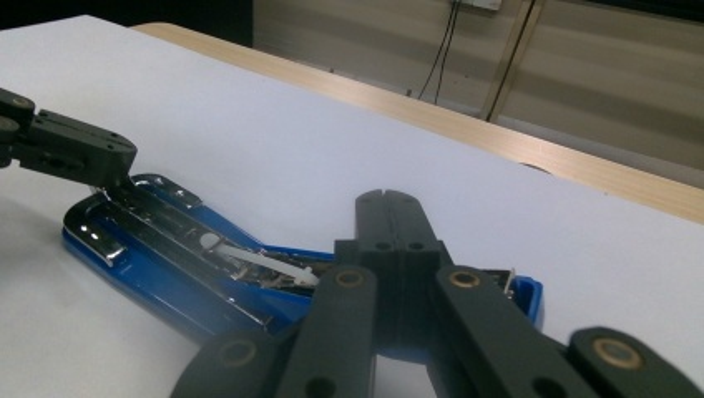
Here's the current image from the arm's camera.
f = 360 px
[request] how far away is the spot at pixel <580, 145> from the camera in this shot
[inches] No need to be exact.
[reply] 50 in.
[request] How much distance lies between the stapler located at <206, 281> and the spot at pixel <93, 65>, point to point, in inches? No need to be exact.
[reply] 12 in.
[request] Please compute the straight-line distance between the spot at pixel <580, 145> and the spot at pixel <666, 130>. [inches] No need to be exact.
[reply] 10 in.
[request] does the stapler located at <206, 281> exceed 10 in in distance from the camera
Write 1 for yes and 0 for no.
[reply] 0
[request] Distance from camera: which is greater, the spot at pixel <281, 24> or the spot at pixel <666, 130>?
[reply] The spot at pixel <281, 24>.
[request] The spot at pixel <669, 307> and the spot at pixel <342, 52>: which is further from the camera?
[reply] The spot at pixel <342, 52>.
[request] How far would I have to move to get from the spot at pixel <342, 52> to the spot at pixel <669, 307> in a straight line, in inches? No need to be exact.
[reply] 56 in.
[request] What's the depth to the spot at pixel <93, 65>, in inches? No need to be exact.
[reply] 13 in.
